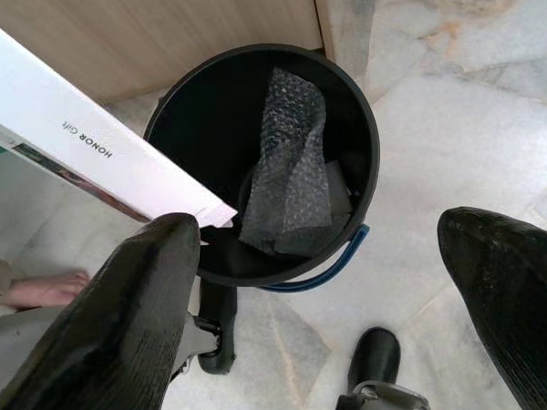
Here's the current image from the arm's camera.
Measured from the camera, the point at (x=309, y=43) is 0.608 m away.
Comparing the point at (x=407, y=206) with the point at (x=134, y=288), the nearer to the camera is the point at (x=134, y=288).
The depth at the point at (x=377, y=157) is 0.384 m.
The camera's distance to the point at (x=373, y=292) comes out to 0.612 m.
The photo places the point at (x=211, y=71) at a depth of 0.460 m.
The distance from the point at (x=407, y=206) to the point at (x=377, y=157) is 0.275 m.
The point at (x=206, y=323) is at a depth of 0.601 m.
